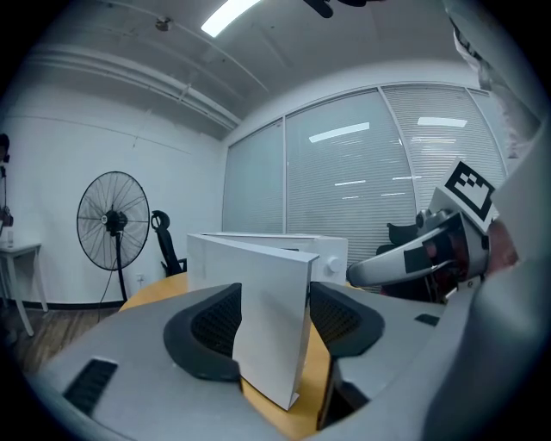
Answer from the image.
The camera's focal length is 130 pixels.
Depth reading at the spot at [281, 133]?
Approx. 1.372 m.
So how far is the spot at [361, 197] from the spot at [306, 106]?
Approx. 1.192 m.
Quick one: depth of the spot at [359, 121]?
Approx. 0.896 m.
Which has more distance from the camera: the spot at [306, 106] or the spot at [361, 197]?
The spot at [306, 106].
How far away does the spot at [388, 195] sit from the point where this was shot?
Approx. 0.779 m.
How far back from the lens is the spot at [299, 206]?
Approx. 1.191 m.
